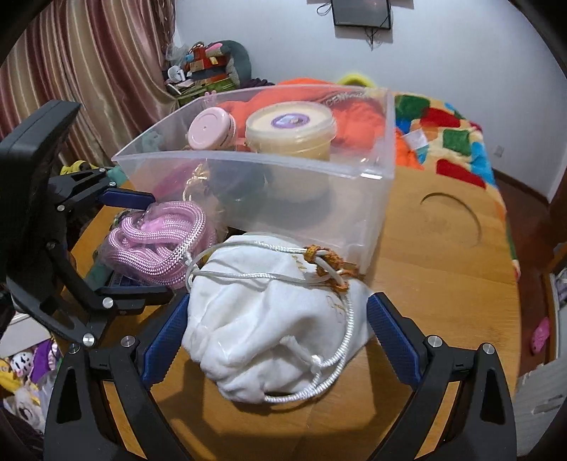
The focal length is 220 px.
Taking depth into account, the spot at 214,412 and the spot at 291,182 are 14 centimeters apart.
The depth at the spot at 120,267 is 15 centimeters.
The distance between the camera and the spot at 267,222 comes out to 15 centimeters.
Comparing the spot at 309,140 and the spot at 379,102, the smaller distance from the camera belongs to the spot at 309,140.
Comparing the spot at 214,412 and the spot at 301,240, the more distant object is the spot at 301,240.
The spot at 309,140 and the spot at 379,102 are 11 centimeters apart.
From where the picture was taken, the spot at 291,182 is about 10 centimeters away.
